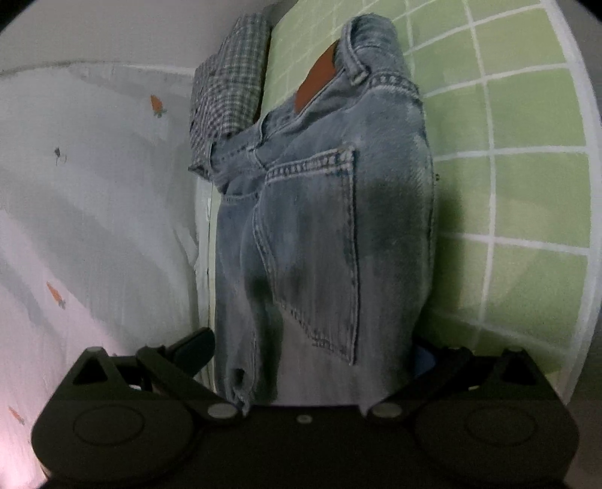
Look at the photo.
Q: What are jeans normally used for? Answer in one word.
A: Wearing
Q: depth of pixel x=468, y=354
A: 7.8 centimeters
Q: I'd like to know the distance between the green gridded mat @ x=527, y=188 and pixel x=468, y=354.
A: 7.6 centimeters
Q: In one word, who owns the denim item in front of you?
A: Unknown
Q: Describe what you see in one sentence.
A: A folded pair of blue jeans lies on a green surface with a white grid, next to a checked cloth and a pale fabric with small orange marks, with my black gripper at the bottom of the view.
Q: Give me the range from the camera to pixel x=406, y=34.
A: 13.6 centimeters
Q: What's nearer the camera in this picture, the green gridded mat @ x=527, y=188 or pixel x=230, y=47?
A: the green gridded mat @ x=527, y=188
